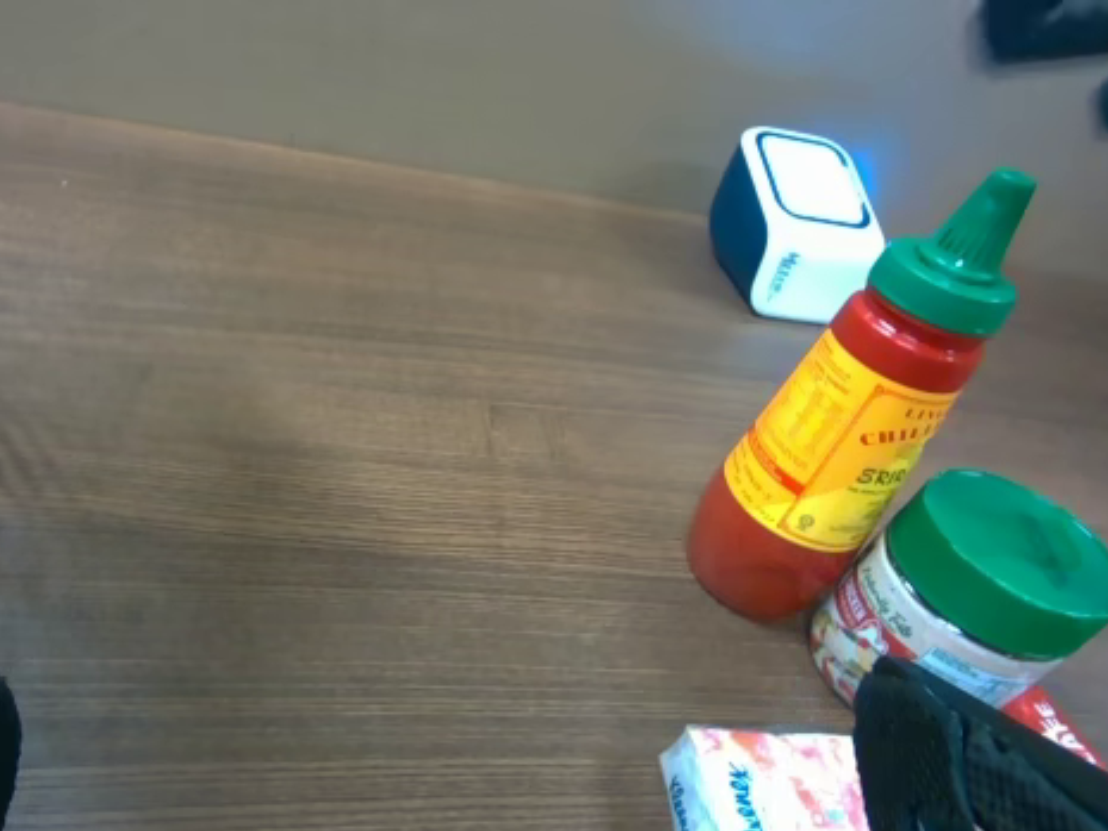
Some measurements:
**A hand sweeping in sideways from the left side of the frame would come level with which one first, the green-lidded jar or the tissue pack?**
the tissue pack

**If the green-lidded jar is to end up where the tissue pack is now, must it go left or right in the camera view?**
left

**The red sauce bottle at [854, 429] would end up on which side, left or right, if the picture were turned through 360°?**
right

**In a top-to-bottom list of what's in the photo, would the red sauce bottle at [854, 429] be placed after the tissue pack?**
no

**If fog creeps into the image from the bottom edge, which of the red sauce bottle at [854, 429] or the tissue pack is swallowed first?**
the tissue pack

